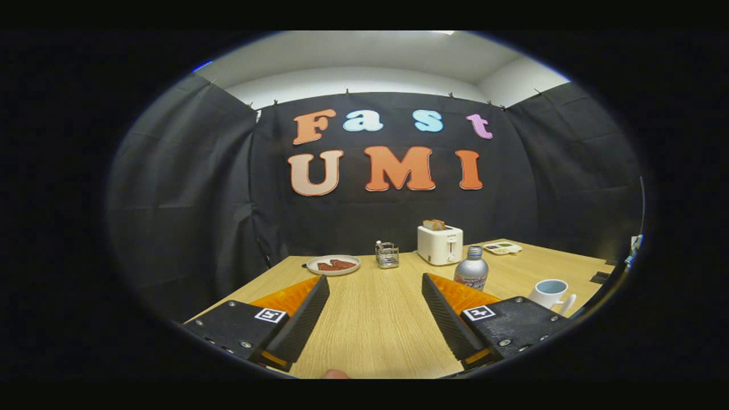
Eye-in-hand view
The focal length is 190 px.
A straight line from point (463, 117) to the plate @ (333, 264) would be 1094 millimetres long.
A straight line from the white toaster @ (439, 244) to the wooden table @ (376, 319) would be 355 millimetres long.
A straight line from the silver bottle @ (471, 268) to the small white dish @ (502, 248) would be 521 millimetres long.
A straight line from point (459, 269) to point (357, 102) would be 970 millimetres long.
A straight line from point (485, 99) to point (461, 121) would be 563 millimetres long.
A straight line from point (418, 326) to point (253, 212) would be 908 millimetres long.
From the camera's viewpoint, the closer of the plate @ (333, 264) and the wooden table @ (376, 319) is the wooden table.
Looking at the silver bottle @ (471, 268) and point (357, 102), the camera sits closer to the silver bottle @ (471, 268).
